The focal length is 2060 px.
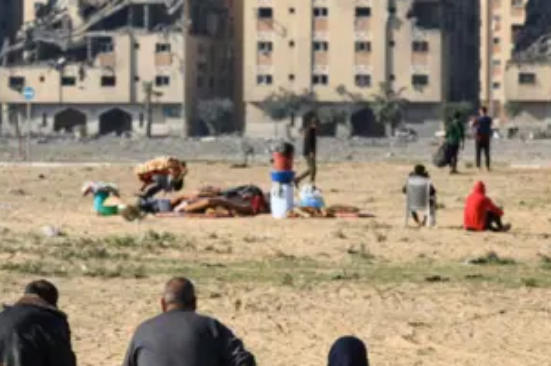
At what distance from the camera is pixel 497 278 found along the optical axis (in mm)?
24906

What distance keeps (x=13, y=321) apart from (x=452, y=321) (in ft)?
32.7

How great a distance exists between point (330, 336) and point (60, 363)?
8.46 m

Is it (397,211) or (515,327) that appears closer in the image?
(515,327)

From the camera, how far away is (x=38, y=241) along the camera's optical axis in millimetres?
30708

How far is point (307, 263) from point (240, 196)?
8736 millimetres

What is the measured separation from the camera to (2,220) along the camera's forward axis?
36.0 meters

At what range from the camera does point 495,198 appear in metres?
43.3

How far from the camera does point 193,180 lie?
5259 centimetres

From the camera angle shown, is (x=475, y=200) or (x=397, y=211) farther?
(x=397, y=211)

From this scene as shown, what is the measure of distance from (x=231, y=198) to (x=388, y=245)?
6219 mm

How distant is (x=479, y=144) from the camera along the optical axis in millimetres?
54344

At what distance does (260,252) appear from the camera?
29.1m

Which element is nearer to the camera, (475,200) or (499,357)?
(499,357)

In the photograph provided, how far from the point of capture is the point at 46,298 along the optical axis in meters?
11.5

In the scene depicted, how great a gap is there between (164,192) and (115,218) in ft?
7.93

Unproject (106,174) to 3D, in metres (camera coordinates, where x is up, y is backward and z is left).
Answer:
(0.22, -55.02, 4.53)

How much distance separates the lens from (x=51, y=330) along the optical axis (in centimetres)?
1139

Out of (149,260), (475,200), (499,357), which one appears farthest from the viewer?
(475,200)

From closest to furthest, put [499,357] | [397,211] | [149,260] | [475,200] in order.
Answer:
[499,357]
[149,260]
[475,200]
[397,211]

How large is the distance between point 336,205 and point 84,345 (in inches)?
783

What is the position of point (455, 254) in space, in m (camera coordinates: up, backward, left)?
(-1.00, -28.86, -2.51)

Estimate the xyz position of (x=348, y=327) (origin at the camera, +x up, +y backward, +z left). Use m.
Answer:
(-1.42, -20.30, -0.72)
